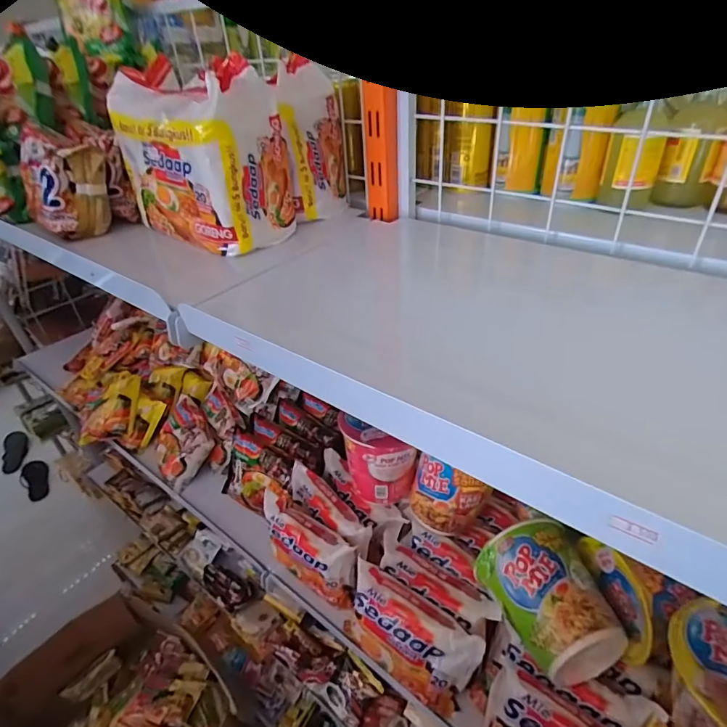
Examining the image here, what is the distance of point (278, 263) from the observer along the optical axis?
51.8cm

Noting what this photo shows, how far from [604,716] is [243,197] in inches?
22.33

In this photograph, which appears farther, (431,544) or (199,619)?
(199,619)

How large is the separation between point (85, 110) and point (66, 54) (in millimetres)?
64

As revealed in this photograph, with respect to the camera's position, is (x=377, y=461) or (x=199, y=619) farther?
(x=199, y=619)

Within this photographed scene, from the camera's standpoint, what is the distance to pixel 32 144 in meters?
0.509

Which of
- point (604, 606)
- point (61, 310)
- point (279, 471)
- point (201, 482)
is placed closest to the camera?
point (604, 606)

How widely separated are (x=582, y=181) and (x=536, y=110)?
0.094 metres

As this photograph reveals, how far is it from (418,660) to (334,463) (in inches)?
10.12

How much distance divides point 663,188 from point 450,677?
557 mm

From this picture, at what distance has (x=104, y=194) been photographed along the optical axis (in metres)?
0.529

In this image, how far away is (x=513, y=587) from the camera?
16.45 inches

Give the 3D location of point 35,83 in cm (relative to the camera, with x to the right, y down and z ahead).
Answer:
(-41.2, -35.1, 56.9)

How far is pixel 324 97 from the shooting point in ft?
1.636

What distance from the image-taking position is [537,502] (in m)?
0.217

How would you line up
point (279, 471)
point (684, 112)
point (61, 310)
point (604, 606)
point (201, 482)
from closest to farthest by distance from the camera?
point (604, 606), point (684, 112), point (279, 471), point (201, 482), point (61, 310)

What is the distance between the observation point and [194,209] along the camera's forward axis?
0.453m

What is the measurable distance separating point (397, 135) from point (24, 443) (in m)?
2.322

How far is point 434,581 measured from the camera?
0.494 meters

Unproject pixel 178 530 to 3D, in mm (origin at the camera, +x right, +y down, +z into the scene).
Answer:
(-449, 404, 1100)

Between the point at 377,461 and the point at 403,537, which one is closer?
the point at 377,461

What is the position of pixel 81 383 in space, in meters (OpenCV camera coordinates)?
(-0.563, 0.040, 0.906)

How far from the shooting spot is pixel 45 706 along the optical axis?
112.6 cm
